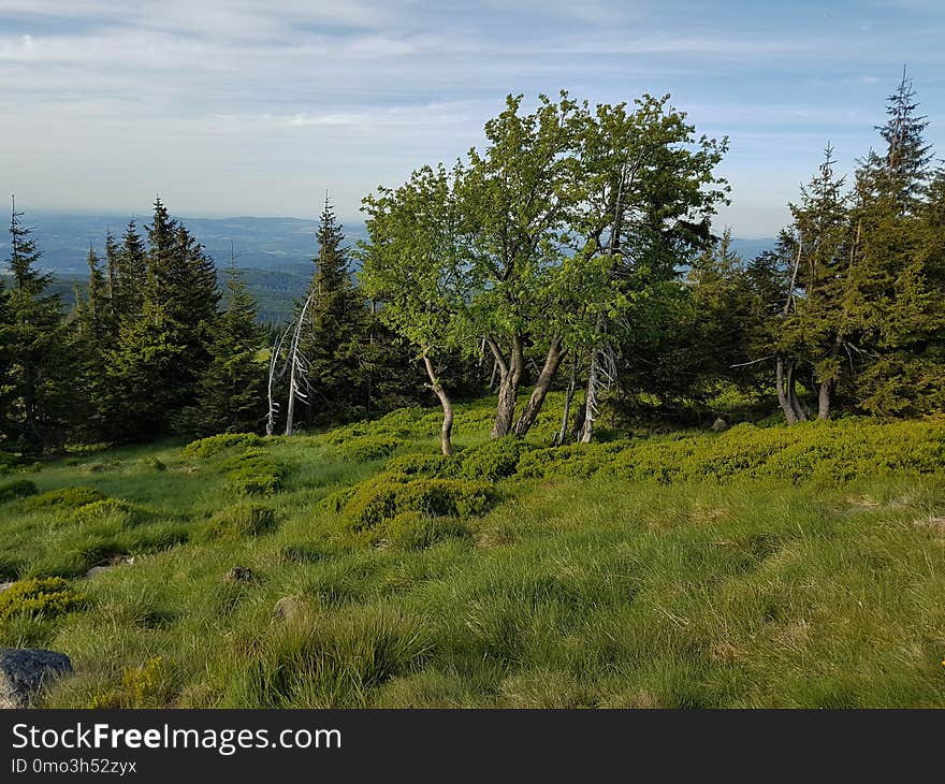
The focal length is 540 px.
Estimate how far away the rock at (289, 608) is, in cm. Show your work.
Opposite edges: (273, 608), (301, 608)
Physical size ≈ 27.1 cm
Size in the image = 301 - 273 = 28 px
Distance from the camera = focal length * physical size / size in the image = 540 * 27.1 / 28 = 522.6 cm
